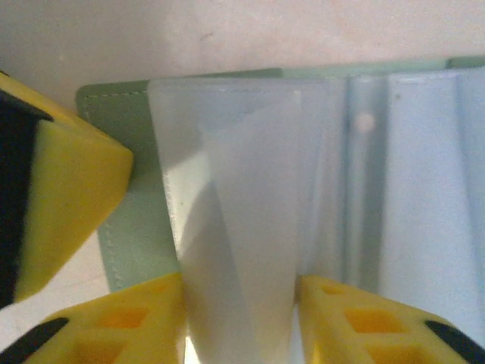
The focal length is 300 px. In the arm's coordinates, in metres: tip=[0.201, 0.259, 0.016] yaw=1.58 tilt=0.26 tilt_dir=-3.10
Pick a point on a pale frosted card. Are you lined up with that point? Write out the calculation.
Pale frosted card: at (242, 189)
Going straight down, the gripper lands at: (245, 288)
Error right in the image ≈ -0.002 m
Error up in the image ≈ 0.035 m
Image right, in the arm's axes = (cos(yaw), sin(yaw)) = (cos(1.58), sin(1.58)) = (-0.009, 1.000)
Image up, in the arm's axes = (-sin(yaw), cos(yaw)) = (-1.000, -0.009)
Move = error right · image right + error up · image up = -0.002 · (-0.009, 1.000) + 0.035 · (-1.000, -0.009) = (-0.035, -0.002) m
Target = tip + move = (0.201, 0.259) + (-0.035, -0.002) = (0.166, 0.257) m
Length of the move = √((-0.035)² + (-0.002)²) = 0.035 m
Lined up (within 0.02 m)? 0.035 ≥ 0.02, so no
